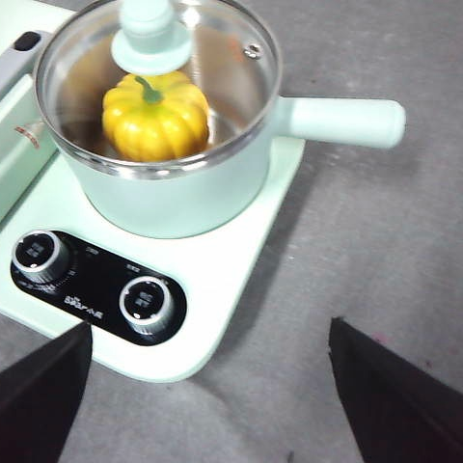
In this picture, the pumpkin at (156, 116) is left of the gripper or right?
Left
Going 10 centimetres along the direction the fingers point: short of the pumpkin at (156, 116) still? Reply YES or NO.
YES
